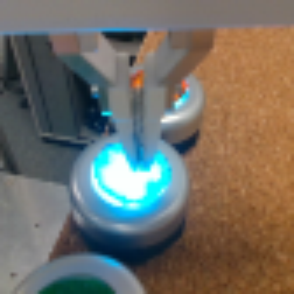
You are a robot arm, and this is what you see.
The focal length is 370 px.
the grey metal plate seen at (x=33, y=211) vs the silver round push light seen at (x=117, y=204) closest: The silver round push light
